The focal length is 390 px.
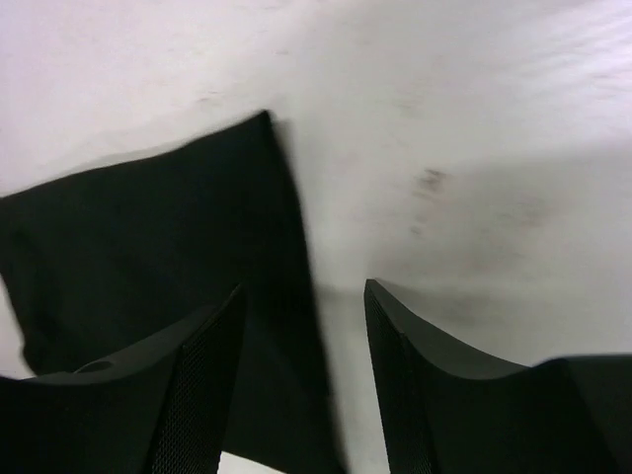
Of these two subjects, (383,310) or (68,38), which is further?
(68,38)

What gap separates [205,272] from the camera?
0.674 feet

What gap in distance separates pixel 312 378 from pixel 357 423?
0.028m

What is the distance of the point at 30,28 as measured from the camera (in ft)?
0.890

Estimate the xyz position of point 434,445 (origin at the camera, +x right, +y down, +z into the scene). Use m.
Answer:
(0.020, 0.035, 0.066)

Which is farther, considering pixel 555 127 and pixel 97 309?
pixel 97 309

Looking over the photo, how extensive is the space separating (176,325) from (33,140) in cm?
30.5

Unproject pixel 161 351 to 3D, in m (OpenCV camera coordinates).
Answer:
(-0.034, 0.024, 0.085)

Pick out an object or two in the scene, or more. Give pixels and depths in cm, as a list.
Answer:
- cloth (147, 227): 22.6 cm

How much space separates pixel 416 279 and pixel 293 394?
3.51 inches

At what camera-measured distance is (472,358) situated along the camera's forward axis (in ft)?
0.249

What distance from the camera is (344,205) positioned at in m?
0.150

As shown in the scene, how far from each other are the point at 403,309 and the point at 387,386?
0.073 ft

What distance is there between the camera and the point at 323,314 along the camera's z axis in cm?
16.9

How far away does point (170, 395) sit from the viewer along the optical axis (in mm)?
78

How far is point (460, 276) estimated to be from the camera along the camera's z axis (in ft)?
0.424

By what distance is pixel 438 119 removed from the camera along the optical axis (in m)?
0.122
